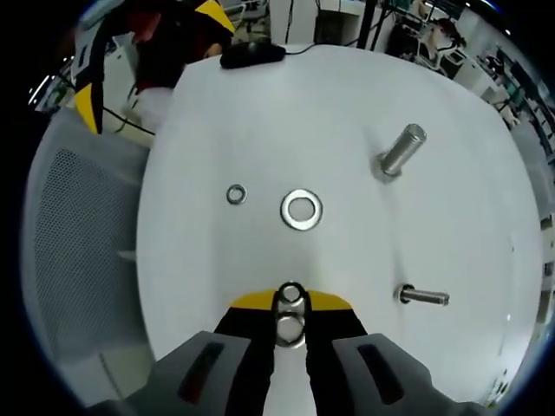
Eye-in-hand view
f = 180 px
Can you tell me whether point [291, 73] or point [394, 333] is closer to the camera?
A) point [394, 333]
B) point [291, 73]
A)
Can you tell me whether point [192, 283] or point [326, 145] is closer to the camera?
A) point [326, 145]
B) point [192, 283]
B)
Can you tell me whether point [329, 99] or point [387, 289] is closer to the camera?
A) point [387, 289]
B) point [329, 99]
A)
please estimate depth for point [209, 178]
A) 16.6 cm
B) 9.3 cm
A)
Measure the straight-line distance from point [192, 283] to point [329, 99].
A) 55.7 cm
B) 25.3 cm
B)
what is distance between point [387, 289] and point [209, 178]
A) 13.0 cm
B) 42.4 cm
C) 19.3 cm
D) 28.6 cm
C)
